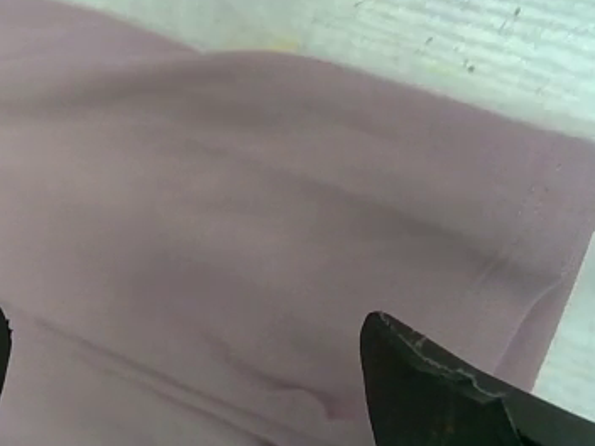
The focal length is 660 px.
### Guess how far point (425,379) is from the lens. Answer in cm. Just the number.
10.9

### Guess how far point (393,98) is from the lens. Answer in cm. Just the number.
19.2

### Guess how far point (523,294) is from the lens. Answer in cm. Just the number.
19.7

